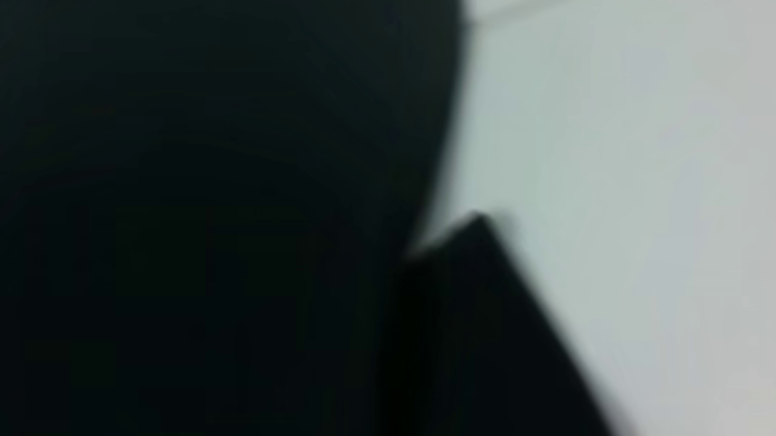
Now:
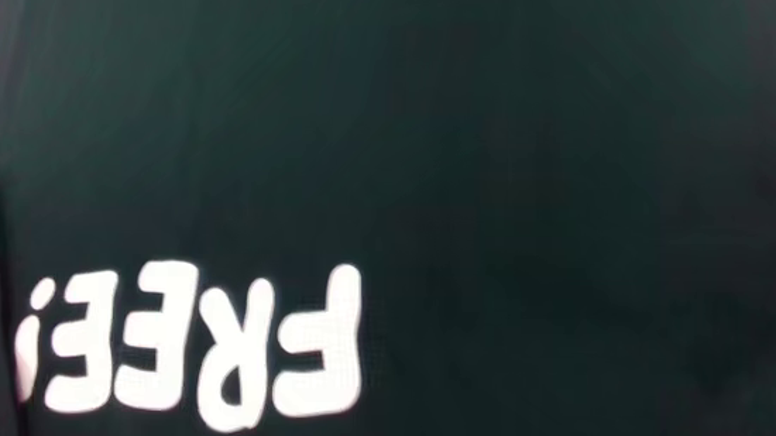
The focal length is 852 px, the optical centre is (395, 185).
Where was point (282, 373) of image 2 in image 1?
out of view
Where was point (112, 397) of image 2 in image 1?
out of view
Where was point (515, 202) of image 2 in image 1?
[209, 380]
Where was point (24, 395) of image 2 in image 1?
out of view
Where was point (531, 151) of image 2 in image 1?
[219, 343]
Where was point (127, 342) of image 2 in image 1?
out of view
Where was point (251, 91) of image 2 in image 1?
[49, 317]
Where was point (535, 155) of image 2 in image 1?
[222, 346]
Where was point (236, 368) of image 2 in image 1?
out of view
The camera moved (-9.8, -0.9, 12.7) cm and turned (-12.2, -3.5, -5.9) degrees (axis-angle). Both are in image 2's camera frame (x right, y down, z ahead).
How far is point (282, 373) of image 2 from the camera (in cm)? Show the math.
Match in image 1: out of view, so can't triangulate
Estimated depth ≈ 28.2 cm
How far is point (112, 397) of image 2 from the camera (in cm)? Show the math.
Match in image 1: out of view, so can't triangulate
Estimated depth ≈ 32.1 cm
